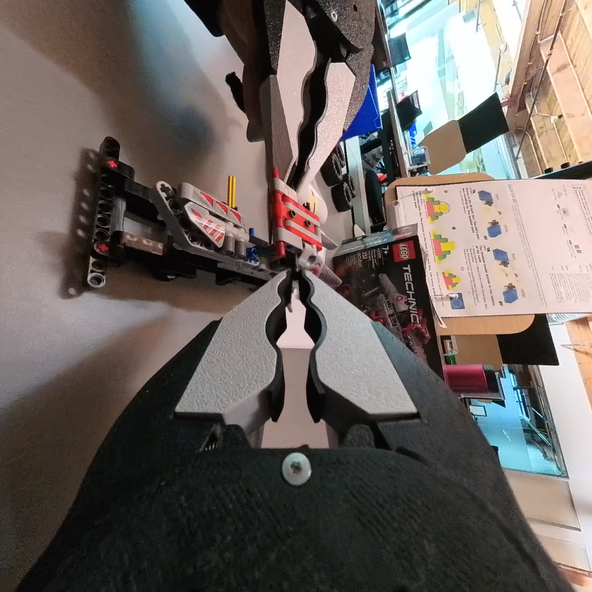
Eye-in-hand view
| the spot at pixel (195, 23) distance to camera | 237mm |
| the spot at pixel (356, 274) camera depth | 415mm |
| range to the spot at pixel (391, 308) | 377mm |
| the spot at pixel (472, 24) depth estimate | 4905mm |
| the spot at pixel (84, 463) camera distance | 119mm |
| the spot at pixel (391, 308) to the spot at pixel (472, 24) straight line | 7778mm |
| spatial distance the spot at pixel (356, 274) to the spot at pixel (84, 463) | 377mm |
| the spot at pixel (376, 39) ↔ the spot at pixel (577, 85) distance | 4439mm |
